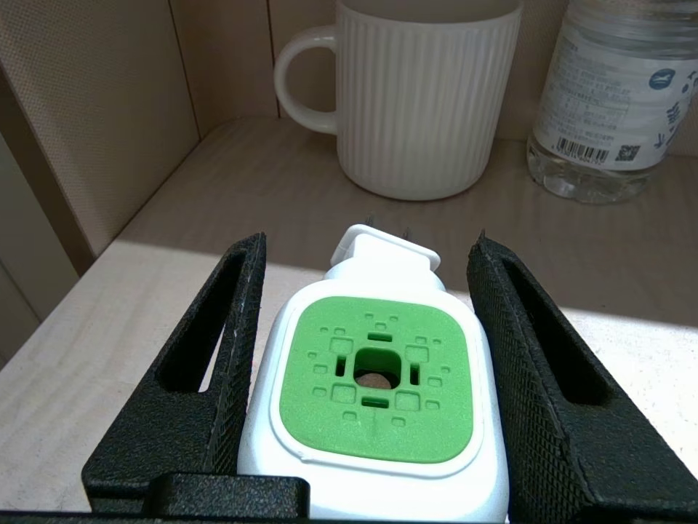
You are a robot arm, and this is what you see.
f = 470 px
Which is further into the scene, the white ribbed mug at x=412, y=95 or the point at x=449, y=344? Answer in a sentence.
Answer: Between the white ribbed mug at x=412, y=95 and the point at x=449, y=344, the greater distance from the camera belongs to the white ribbed mug at x=412, y=95.
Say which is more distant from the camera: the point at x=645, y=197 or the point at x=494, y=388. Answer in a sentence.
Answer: Comparing how far the point at x=645, y=197 and the point at x=494, y=388 are from the camera, the farther is the point at x=645, y=197.
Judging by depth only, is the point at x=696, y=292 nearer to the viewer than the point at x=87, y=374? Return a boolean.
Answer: False
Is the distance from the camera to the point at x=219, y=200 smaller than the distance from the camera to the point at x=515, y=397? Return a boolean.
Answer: False
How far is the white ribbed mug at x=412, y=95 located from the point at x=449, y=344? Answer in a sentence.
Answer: The straight-line distance between the white ribbed mug at x=412, y=95 and the point at x=449, y=344 is 16.1 centimeters.
